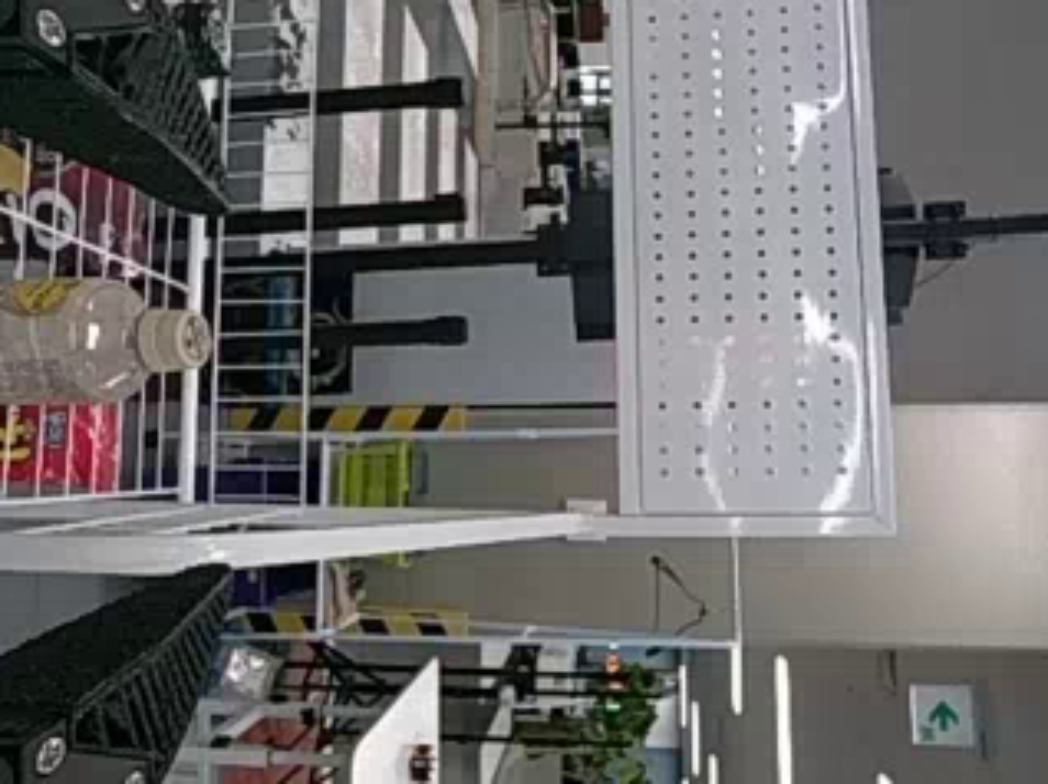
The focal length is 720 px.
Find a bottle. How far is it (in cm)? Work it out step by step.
Pixel: (57, 340)
Edges: (64, 281), (64, 403)
Size in the image = 403 - 281 = 122 px
Physical size ≈ 5.9 cm
Depth = focal length · physical size / size in the image = 720 · 5.9 / 122 = 34.8 cm
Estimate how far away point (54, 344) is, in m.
0.330
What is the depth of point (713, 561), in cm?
206.8
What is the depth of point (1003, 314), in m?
2.397
